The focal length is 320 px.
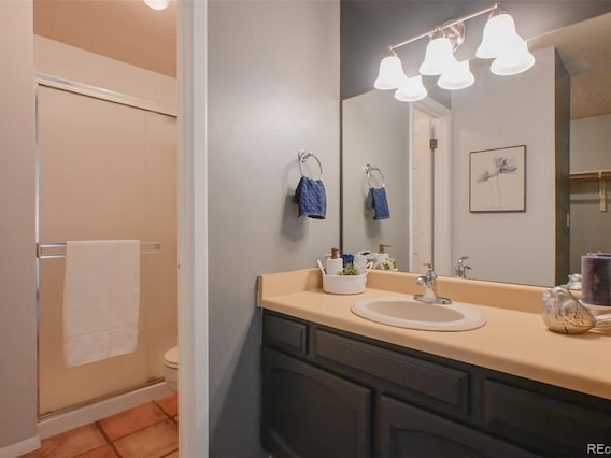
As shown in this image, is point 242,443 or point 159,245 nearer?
point 242,443

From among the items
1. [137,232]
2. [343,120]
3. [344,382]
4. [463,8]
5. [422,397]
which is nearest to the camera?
[422,397]

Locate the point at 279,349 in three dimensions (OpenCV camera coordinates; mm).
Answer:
(-111, 515, 1371)

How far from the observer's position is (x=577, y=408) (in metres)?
0.68

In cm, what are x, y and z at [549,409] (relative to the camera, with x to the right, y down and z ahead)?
(55, 41, 71)

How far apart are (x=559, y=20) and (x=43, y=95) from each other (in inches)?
101

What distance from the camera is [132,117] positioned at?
7.37 ft

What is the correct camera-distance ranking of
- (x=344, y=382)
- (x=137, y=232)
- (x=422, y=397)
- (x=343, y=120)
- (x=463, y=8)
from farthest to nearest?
(x=137, y=232) > (x=343, y=120) > (x=463, y=8) > (x=344, y=382) > (x=422, y=397)

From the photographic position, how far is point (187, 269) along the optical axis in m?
1.22

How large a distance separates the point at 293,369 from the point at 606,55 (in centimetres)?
159

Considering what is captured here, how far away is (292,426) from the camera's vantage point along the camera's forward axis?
4.29ft

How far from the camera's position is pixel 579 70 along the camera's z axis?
1121 millimetres

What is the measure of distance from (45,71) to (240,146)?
189 cm

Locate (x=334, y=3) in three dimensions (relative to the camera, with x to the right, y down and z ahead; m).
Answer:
(0.16, -1.26, 1.80)

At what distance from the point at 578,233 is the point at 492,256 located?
298 mm

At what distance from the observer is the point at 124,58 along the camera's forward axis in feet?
8.16

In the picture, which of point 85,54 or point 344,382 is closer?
point 344,382

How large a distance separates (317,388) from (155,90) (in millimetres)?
2677

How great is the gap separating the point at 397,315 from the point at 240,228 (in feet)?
2.51

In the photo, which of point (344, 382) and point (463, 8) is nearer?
point (344, 382)

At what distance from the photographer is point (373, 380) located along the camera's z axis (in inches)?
40.6

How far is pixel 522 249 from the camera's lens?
1.25 meters

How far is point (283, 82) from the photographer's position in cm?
152
